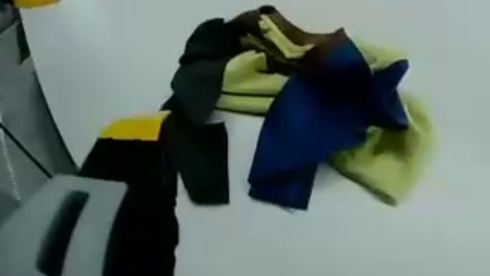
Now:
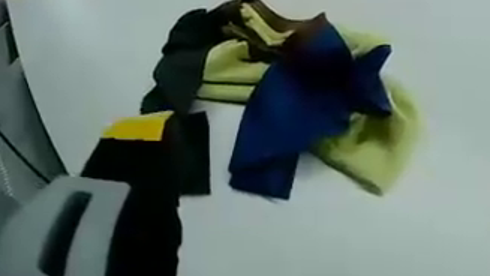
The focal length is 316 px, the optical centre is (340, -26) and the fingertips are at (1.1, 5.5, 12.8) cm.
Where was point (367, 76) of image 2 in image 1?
[385, 91]
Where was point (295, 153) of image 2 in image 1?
[314, 165]
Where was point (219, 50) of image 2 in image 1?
[238, 61]
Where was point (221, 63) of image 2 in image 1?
[239, 74]
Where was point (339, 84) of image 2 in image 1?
[357, 98]
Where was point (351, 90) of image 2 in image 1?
[369, 104]
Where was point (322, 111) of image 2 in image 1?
[340, 124]
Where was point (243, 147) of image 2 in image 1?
[262, 159]
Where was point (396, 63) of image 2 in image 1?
[413, 78]
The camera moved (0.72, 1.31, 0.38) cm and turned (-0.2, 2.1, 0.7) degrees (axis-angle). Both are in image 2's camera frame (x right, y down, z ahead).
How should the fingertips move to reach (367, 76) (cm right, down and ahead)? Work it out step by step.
Same point in image 1: (385, 91)
Lens distortion: too large to triangulate
Depth ≈ 24.3 cm
Right of the camera ≈ 2.2 cm
Down from the camera ≈ 8.2 cm
Offset = (right, down, depth) − fingertips = (2.2, 8.2, 24.3) − (1.1, 5.5, 12.8) = (1.1, 2.7, 11.5) cm
If I closed now, would that point be between the fingertips? no
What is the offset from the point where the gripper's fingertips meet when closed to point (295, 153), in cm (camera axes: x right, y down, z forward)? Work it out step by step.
Same point in image 1: (314, 165)
Lens distortion: too large to triangulate
Depth ≈ 21.9 cm
Right of the camera ≈ -3.5 cm
Down from the camera ≈ 14.1 cm
Offset = (right, down, depth) − fingertips = (-3.5, 14.1, 21.9) − (1.1, 5.5, 12.8) = (-4.6, 8.6, 9.1) cm
If I closed now, would that point be between the fingertips? no
